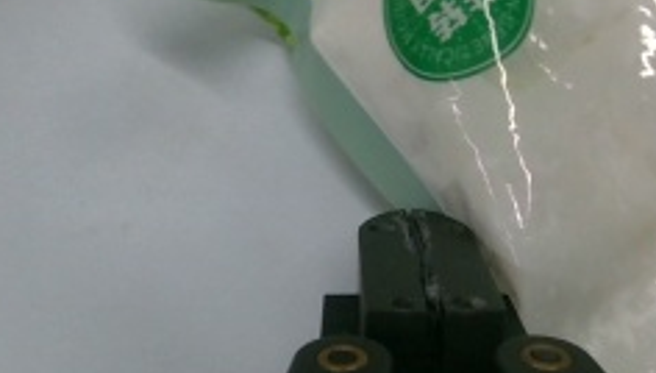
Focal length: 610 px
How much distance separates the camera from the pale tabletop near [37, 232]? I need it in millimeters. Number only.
135
